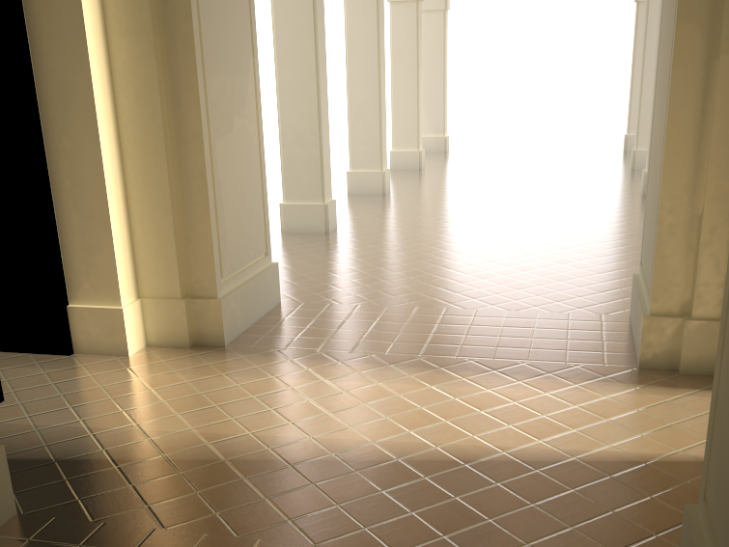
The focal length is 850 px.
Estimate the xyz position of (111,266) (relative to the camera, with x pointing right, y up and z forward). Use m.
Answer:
(-2.11, 0.05, 7.14)

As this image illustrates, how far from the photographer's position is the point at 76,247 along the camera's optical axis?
718 centimetres

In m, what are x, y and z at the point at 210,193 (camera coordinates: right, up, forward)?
(-1.30, 0.66, 7.24)

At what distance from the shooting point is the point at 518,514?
14.6 feet

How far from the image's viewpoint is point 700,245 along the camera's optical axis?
6262 mm

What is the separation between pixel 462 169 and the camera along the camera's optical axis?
19.6m

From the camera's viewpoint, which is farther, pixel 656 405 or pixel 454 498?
pixel 656 405

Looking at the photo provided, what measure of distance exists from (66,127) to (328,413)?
10.5 ft

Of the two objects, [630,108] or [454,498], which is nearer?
[454,498]

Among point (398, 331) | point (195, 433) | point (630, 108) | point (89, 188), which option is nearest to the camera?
point (195, 433)

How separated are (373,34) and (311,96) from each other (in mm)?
3941

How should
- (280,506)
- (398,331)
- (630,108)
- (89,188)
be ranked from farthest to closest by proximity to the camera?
(630,108) > (398,331) > (89,188) > (280,506)

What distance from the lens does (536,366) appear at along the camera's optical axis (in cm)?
673

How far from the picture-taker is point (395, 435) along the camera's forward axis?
5502mm

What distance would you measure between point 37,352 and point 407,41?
1367 cm

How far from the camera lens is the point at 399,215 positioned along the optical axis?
13833mm

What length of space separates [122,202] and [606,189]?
11.0 meters

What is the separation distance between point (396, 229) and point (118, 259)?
612cm

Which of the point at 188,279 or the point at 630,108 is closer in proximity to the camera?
the point at 188,279

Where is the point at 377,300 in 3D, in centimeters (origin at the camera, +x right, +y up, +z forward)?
(13, -28, 881)

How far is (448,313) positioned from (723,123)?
3.15 metres

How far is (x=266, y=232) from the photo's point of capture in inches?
337

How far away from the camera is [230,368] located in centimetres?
690
